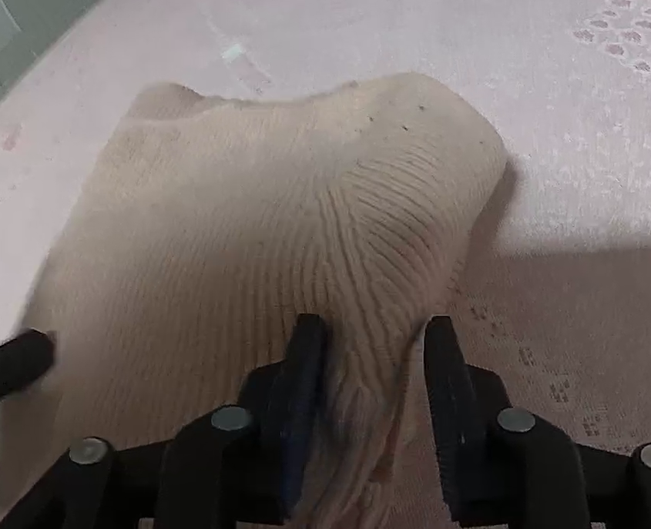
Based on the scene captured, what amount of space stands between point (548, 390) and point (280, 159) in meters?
0.132

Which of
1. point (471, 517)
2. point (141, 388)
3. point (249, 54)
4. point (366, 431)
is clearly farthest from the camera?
point (249, 54)

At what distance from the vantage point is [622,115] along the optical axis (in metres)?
0.196

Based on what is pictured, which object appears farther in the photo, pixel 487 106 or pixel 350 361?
pixel 487 106

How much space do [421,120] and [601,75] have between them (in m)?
0.139

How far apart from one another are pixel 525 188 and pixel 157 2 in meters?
0.702

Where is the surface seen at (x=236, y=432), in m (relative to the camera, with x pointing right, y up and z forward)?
(-0.016, -0.029, 0.077)

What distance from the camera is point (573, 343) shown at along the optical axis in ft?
0.484

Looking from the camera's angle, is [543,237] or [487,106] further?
[487,106]

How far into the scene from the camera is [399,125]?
166 mm

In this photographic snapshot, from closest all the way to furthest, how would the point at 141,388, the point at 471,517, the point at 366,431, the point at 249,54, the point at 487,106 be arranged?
the point at 471,517, the point at 366,431, the point at 141,388, the point at 487,106, the point at 249,54

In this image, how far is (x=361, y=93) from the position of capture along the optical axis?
193mm

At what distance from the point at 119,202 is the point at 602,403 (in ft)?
0.745

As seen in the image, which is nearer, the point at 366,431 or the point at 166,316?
the point at 366,431

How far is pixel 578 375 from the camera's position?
0.141 meters

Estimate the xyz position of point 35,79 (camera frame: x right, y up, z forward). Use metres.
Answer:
(-0.544, 0.315, 0.704)

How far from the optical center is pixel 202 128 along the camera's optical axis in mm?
237

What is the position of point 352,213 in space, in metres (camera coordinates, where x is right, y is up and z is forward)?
(0.008, 0.015, 0.143)

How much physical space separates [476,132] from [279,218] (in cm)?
7.9

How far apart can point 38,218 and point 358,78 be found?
0.935ft

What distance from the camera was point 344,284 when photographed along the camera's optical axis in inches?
5.09

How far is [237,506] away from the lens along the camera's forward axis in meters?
0.070

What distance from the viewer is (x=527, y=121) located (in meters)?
0.218
